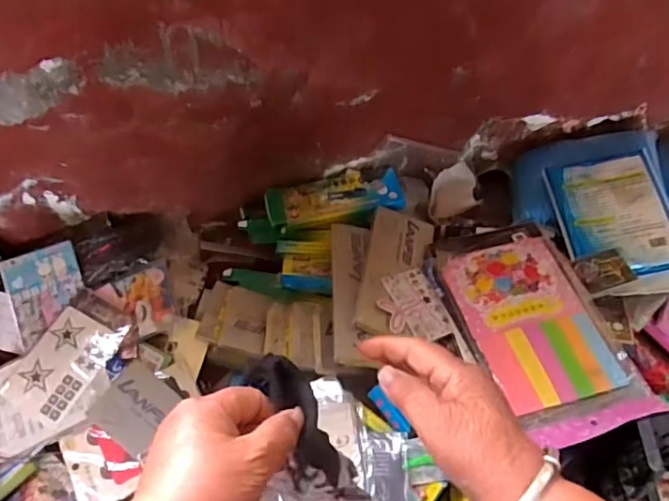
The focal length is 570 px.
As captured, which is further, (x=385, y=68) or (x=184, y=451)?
(x=385, y=68)

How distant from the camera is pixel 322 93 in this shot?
755mm

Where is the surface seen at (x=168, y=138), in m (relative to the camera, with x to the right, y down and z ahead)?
(-0.224, -0.151, 0.771)

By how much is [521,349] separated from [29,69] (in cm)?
64.9

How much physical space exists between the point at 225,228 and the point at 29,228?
0.29 metres

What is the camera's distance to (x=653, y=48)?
82.7cm

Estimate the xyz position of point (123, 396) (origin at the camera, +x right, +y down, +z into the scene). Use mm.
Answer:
(-270, 187, 733)

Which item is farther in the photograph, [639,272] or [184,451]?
[639,272]

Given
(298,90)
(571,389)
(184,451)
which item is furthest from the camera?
(298,90)

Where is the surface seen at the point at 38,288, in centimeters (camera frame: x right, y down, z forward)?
(-39.5, 5.1, 76.3)

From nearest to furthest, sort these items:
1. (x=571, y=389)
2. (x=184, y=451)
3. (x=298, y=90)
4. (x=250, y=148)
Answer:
(x=184, y=451) → (x=571, y=389) → (x=298, y=90) → (x=250, y=148)

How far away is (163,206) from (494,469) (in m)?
0.69

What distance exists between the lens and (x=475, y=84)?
0.81 meters

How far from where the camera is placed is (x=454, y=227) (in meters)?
0.86

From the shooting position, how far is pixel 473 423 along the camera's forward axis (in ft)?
1.04

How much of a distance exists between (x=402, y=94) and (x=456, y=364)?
529 millimetres

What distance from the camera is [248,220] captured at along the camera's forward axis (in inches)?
34.02

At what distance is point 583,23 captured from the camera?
29.16 inches

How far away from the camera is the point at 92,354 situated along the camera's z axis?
75.8 centimetres

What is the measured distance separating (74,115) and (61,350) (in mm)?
309

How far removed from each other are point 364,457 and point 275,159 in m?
0.44

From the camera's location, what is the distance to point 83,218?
856 millimetres

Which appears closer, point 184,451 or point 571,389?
point 184,451
